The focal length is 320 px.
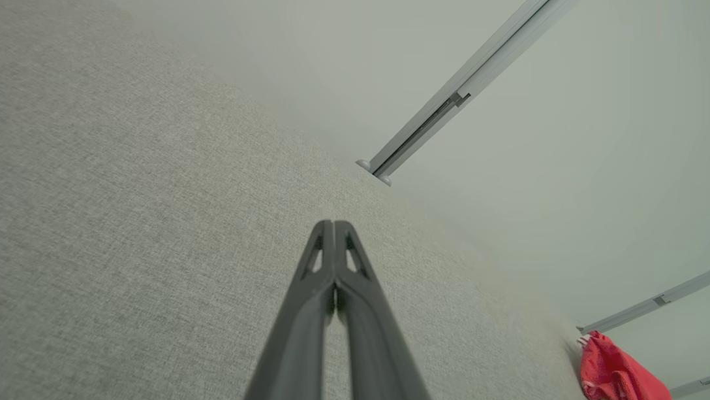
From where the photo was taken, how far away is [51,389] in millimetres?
115

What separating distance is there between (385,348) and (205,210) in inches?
7.51

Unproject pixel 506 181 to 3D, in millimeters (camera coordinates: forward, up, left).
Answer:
(832, 47, -388)

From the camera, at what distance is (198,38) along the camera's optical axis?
2.138 feet

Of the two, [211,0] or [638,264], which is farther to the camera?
[638,264]

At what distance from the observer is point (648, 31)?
0.621 metres

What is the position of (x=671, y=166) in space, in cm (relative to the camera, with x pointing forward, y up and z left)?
(78.5, 8.1, -77.9)

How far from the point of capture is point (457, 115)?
0.738m

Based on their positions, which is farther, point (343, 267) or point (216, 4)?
point (216, 4)

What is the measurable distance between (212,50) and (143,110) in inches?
19.95

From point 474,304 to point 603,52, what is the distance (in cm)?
61.5

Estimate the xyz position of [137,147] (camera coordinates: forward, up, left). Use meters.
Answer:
(0.215, 0.037, 0.152)

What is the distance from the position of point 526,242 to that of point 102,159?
1016mm

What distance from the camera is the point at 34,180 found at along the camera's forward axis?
0.519 feet

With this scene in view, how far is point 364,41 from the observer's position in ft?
2.144

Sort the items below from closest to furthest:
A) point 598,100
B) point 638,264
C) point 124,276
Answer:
1. point 124,276
2. point 598,100
3. point 638,264

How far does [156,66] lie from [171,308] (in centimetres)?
24.6

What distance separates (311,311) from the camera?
0.071 m

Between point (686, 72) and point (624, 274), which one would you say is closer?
point (686, 72)

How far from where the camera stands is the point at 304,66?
0.684 m

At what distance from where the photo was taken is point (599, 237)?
3.038 feet

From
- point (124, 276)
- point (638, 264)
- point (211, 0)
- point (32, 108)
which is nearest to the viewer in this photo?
point (124, 276)

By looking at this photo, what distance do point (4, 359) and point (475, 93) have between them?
0.775 meters
